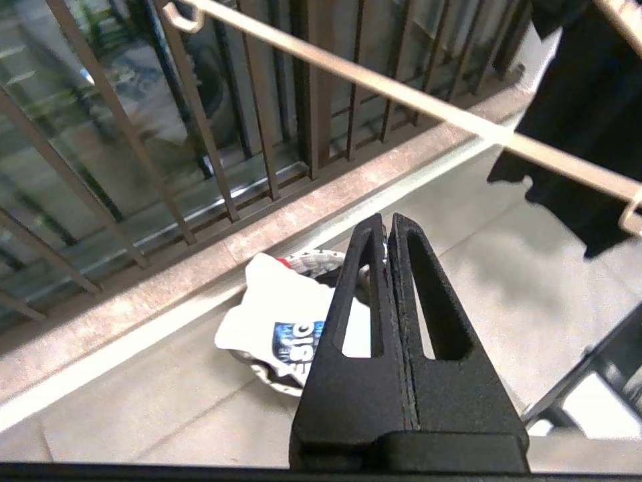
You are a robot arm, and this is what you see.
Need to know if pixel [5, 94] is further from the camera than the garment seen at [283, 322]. Nope
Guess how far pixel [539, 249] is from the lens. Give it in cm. Pixel [539, 249] sits about 154.5 centimetres away.
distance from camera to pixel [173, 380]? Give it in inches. It's roughly 52.6 inches from the lens.
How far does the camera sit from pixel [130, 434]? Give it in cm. About 127.5 centimetres.
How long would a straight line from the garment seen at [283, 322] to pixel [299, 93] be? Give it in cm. The distance is about 53.2 centimetres.
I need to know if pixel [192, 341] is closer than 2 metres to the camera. Yep
